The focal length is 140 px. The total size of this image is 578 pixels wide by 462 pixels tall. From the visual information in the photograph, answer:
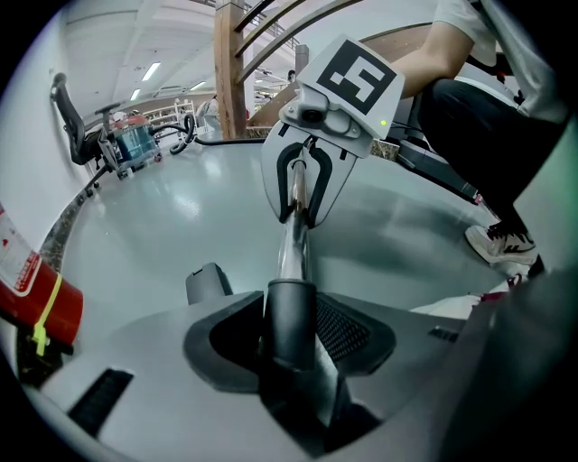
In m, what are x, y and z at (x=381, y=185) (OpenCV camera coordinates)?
(0.306, -0.146, 0.391)

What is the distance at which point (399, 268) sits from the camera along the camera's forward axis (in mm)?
175

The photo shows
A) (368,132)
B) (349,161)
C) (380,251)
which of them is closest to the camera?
(368,132)

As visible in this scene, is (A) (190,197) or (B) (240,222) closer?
(B) (240,222)

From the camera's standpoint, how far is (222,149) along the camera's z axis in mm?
796

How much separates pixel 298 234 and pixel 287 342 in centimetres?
9.5

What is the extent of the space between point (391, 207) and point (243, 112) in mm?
1214

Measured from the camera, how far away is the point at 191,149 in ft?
3.151

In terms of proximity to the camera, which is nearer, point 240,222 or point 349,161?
point 349,161

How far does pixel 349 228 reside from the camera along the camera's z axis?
23.7 cm

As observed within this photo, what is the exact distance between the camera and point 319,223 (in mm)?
168

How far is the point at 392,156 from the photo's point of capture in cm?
66.3

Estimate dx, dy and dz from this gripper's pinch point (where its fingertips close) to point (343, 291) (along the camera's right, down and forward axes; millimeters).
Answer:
(60, 25, 45)

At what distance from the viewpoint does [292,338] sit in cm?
7.6

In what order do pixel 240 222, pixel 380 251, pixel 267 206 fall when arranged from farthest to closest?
pixel 267 206, pixel 240 222, pixel 380 251

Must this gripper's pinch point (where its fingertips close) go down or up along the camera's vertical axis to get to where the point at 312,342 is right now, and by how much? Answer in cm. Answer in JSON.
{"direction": "down", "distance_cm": 2.5}

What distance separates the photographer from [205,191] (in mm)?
335

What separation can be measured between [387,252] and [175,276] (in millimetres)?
332

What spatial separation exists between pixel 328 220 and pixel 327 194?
4.23 inches

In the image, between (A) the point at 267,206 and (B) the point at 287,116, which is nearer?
(B) the point at 287,116

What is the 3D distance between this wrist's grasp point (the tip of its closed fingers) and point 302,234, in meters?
0.059

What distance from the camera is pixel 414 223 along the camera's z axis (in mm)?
255

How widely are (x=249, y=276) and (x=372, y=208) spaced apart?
29.4 cm

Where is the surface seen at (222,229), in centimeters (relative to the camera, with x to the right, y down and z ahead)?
(-11.8, 0.1, 22.8)

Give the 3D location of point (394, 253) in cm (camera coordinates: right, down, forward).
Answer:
(17.8, 4.1, 19.7)

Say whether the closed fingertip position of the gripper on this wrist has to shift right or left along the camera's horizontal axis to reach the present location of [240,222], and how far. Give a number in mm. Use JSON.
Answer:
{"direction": "left", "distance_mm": 97}

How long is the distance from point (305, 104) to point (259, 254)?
183 mm
